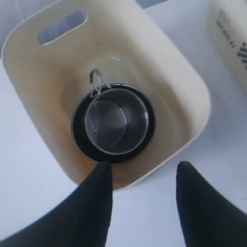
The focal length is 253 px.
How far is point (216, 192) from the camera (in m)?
0.087
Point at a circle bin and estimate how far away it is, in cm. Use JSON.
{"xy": [195, 98], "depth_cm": 31.8}
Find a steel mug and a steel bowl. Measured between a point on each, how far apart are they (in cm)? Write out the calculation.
Steel mug: pixel (116, 121), depth ~ 42.5 cm
Steel bowl: pixel (80, 141), depth ~ 37.7 cm
Gap across the image ~ 5.7 cm
Depth gap = 42.5 - 37.7 = 4.8 cm
Distance = sqrt(gap across the image**2 + depth gap**2) = sqrt(5.7**2 + 4.8**2) = 7.5 cm
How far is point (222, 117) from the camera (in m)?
0.423
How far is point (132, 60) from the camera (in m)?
0.446
